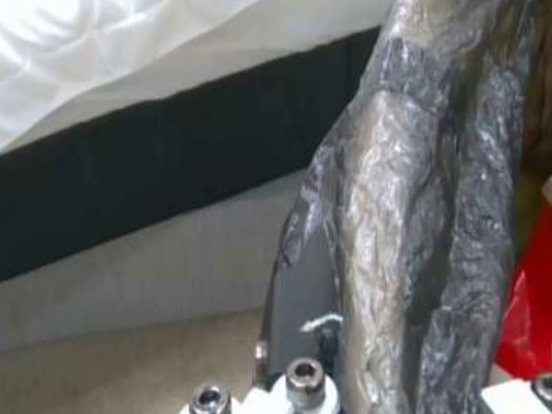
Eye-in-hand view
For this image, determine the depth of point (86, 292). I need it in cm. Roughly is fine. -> Around 64 cm
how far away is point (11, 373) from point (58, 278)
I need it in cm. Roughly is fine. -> Around 15 cm
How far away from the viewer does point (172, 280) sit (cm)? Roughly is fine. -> Around 65 cm
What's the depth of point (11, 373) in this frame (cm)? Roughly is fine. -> Around 66 cm
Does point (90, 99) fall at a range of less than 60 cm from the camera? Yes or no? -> Yes
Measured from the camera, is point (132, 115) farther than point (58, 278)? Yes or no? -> No
